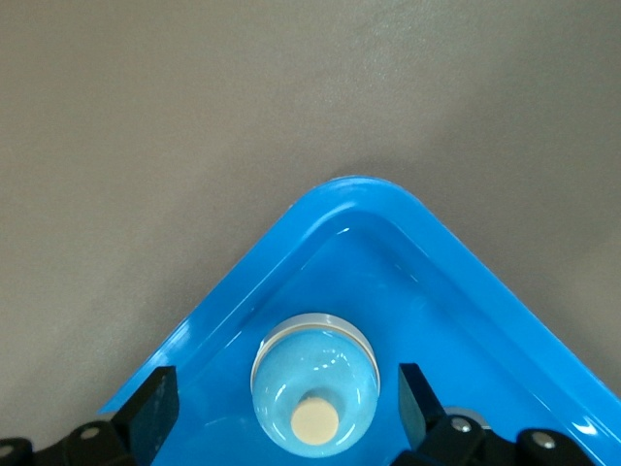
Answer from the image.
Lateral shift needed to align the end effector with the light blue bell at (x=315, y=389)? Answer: 0.012 m to the right
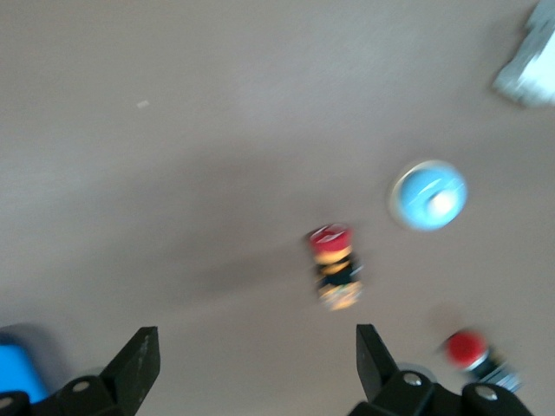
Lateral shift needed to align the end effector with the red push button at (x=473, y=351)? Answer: 0.213 m to the right
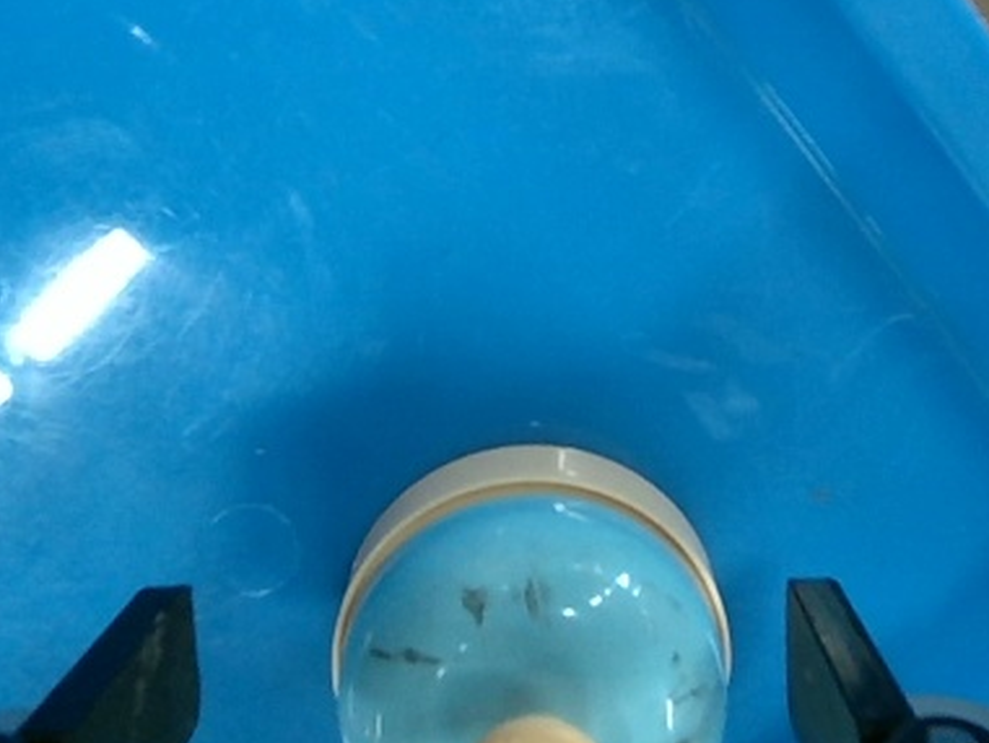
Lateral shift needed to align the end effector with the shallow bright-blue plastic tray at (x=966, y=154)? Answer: 0.066 m to the right
